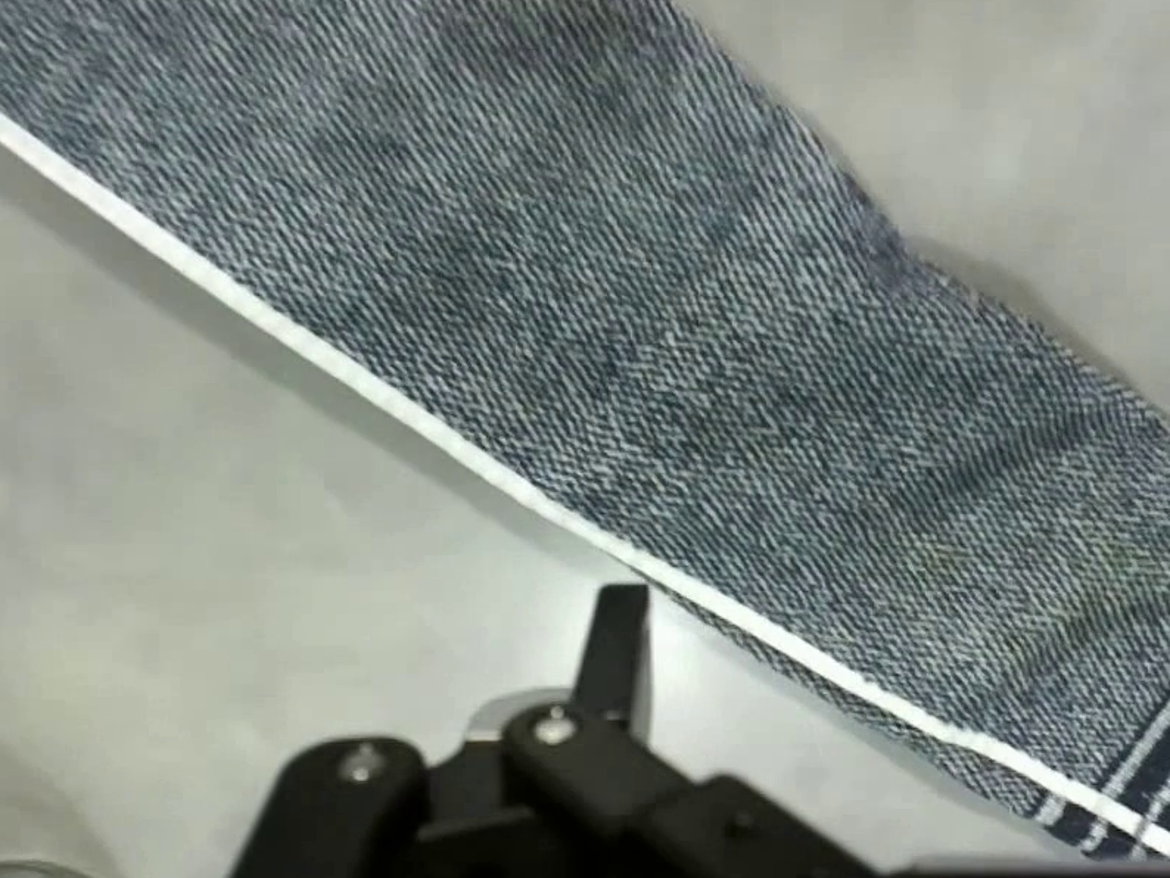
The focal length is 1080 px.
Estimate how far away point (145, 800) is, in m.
0.39
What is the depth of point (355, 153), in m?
0.33
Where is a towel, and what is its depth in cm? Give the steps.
Location: (457, 159)
Opposite edges: (523, 503), (784, 109)
Size in pixels = sqrt((784 - 523)**2 + (503 - 109)**2) = 473 px
True size ~ 15.2 cm
Distance = focal length * true size / size in pixels = 1080 * 15.2 / 473 = 34.7 cm
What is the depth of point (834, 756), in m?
0.41
